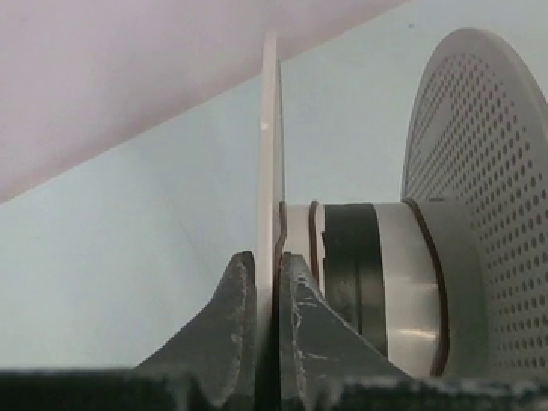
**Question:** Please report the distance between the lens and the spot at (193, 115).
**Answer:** From the lens, the spot at (193, 115) is about 70.0 cm away.

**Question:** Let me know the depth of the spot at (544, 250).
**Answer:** From where the picture was taken, the spot at (544, 250) is about 14.2 cm away.

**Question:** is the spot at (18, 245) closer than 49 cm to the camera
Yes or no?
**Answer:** no

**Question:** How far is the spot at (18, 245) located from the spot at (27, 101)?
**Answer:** The distance from the spot at (18, 245) to the spot at (27, 101) is 15.4 cm.

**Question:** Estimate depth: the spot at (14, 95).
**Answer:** Relative to the camera, the spot at (14, 95) sits at a depth of 61.5 cm.

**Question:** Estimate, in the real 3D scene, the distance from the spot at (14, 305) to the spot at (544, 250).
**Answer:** In the real scene, the spot at (14, 305) and the spot at (544, 250) are separated by 55.5 cm, point to point.

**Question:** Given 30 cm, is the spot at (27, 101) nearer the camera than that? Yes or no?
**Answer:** no

